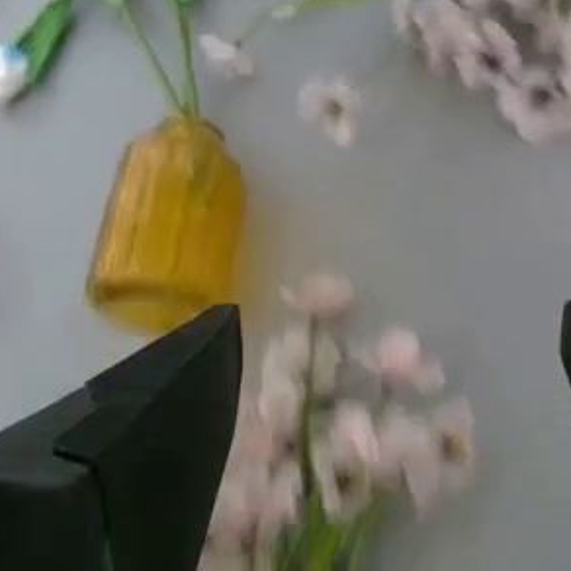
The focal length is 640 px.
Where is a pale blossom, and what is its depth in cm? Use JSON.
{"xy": [327, 94], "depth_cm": 28.4}
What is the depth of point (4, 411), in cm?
31.9
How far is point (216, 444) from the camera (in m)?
0.091
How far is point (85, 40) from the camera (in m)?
0.466
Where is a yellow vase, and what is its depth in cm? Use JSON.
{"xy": [163, 266], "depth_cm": 25.4}
